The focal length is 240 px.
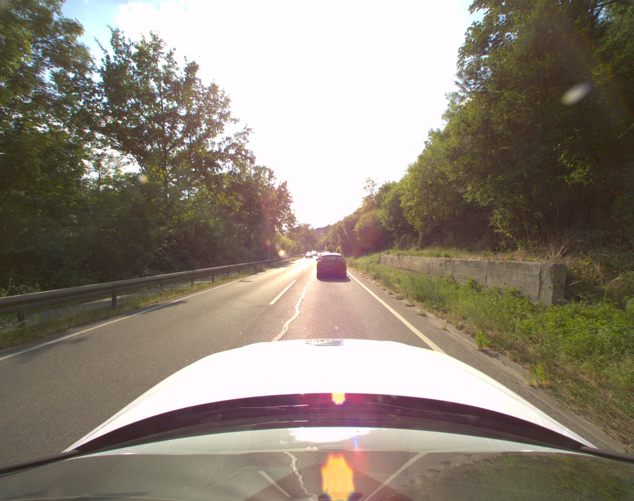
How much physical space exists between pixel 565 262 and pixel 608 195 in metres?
1.94

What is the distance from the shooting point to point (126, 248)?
43.1ft

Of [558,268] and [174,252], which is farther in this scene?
[174,252]

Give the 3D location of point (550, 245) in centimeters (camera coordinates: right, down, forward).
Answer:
(620, -9, 641)

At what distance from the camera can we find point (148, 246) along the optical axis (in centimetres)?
1277

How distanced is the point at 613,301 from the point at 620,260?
106 centimetres

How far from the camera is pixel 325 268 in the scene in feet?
43.5

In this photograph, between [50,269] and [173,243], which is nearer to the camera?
[50,269]

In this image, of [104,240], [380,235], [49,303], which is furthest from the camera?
[380,235]

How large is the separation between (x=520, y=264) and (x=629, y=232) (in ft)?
6.55

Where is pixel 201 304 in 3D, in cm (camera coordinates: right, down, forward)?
(-364, 165, 719)

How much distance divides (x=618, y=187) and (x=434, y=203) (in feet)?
29.1

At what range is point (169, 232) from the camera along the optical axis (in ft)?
50.4

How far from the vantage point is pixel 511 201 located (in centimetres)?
830

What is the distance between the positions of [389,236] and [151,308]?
25.5 metres

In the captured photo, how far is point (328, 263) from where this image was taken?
1335cm

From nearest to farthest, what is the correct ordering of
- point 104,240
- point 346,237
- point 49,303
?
1. point 49,303
2. point 104,240
3. point 346,237

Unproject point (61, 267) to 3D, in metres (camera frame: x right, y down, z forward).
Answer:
(-10.12, 0.71, 9.22)

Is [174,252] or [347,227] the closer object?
[174,252]

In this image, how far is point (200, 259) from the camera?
59.6ft

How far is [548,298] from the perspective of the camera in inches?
188

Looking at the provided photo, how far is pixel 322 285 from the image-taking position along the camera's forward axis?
10.7 metres

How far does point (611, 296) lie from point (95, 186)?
1575 cm
